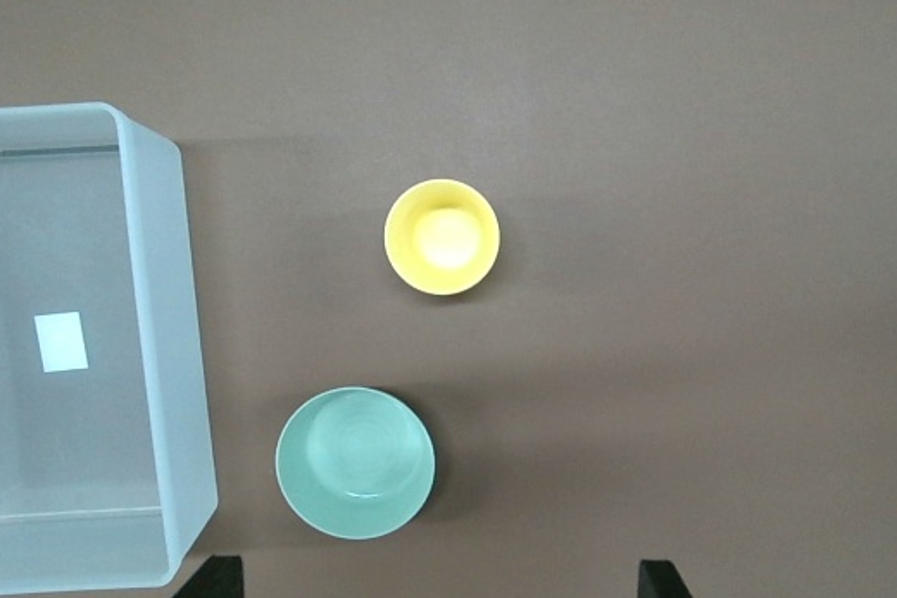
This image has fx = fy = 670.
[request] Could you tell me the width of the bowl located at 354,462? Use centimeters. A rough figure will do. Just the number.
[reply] 12
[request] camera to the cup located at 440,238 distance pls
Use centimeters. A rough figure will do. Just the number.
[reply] 52
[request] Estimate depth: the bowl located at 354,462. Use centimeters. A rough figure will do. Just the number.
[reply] 55
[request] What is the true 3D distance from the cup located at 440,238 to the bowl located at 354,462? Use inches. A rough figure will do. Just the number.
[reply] 8
